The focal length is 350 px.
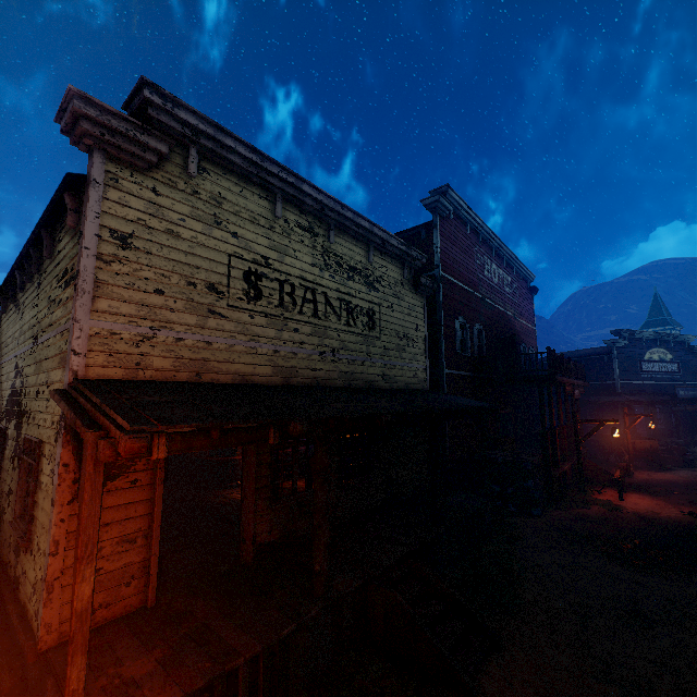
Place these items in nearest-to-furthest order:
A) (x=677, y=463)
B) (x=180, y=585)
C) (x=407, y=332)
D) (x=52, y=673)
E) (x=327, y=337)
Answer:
(x=52, y=673) < (x=180, y=585) < (x=327, y=337) < (x=407, y=332) < (x=677, y=463)

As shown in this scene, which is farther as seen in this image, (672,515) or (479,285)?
(479,285)

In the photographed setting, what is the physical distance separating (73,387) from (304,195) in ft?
19.6

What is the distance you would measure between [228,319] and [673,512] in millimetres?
15926

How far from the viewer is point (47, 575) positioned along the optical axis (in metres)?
4.28

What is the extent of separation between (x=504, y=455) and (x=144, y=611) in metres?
11.9

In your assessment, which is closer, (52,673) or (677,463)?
(52,673)

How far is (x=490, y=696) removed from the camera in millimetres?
4711

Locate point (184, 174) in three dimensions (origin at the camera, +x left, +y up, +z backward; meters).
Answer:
(2.88, 3.05, -6.13)

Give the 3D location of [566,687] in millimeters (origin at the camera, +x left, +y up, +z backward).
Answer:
(-3025, -4700, -4828)

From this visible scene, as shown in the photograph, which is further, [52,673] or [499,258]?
[499,258]

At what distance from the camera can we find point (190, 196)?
244 inches

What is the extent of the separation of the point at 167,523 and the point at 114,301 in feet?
19.5

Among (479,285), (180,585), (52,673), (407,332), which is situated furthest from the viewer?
(479,285)

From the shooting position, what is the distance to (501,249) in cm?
2045

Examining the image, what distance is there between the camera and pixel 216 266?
6.44 m

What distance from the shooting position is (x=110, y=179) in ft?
17.2

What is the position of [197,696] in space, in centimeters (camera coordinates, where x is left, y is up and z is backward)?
(172, -396, -396)

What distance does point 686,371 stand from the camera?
28.2 meters

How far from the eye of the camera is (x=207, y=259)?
633 centimetres

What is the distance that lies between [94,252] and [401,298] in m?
8.35

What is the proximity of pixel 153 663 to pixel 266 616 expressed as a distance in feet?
4.52

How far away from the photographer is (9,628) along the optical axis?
603 centimetres
